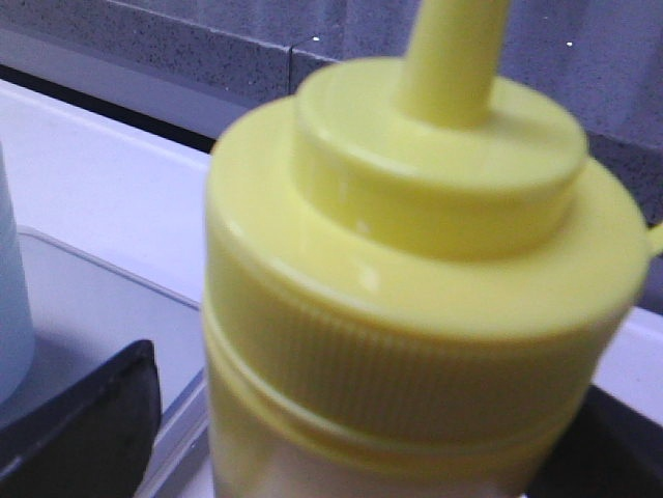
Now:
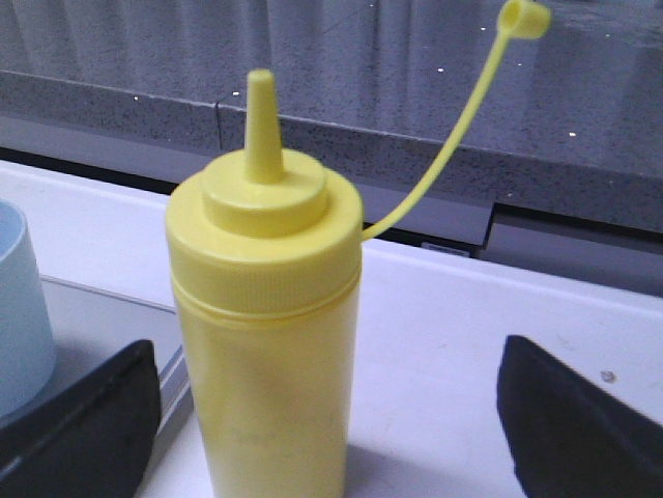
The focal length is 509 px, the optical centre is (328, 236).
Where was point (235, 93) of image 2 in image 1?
[315, 39]
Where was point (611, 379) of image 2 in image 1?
out of view
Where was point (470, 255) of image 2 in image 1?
hidden
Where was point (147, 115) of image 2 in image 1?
[204, 54]
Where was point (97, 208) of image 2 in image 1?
[133, 159]
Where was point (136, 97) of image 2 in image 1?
[194, 29]
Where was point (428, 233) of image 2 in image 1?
hidden
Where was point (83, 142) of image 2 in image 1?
[127, 81]
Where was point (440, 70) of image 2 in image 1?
[570, 44]
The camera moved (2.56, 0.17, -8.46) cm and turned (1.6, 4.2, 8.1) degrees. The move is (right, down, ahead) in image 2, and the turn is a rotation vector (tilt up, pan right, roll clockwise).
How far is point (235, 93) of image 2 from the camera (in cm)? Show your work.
In image 1: (315, 39)
Lens distortion: small
With the camera's turn undone = (315, 39) rotated by (-1.6, -4.2, -8.1) degrees = (251, 60)
Shift in y = 60 - 93 = -33 px
Pixels from centre = 60 - 236 = -176 px
Depth = (focal length · move down - pixels from centre · move ahead) / shift = (509 · 0.17 - (-176) · (-8.46)) / (-33) = (86.53 - 1488.96) / (-33) = -1402.43 / (-33) = 42.5 cm
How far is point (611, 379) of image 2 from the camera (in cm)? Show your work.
In image 1: out of view, so can't triangulate
Estimated depth ≈ 31.3 cm
